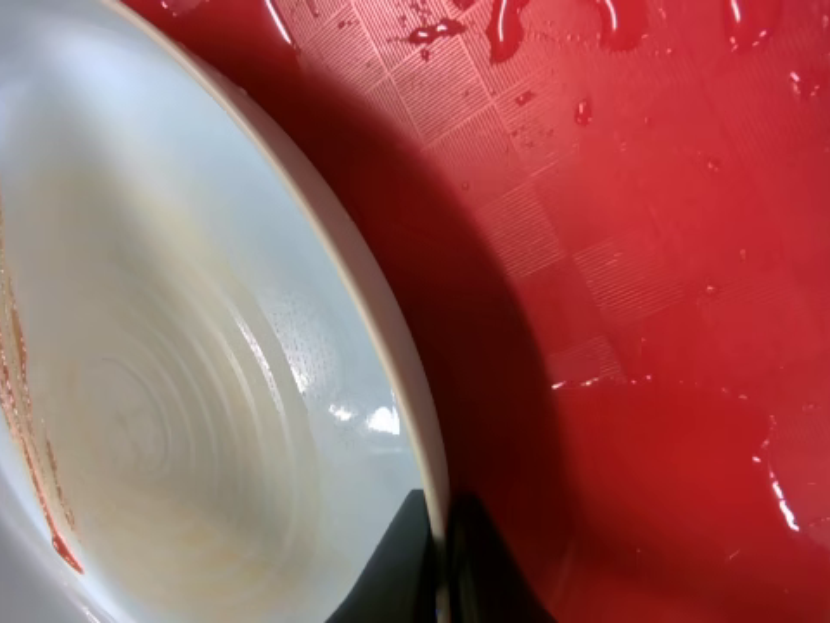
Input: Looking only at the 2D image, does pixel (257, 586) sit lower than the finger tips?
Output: yep
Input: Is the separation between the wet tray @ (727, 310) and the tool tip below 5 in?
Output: yep
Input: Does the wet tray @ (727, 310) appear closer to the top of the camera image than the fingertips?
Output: yep
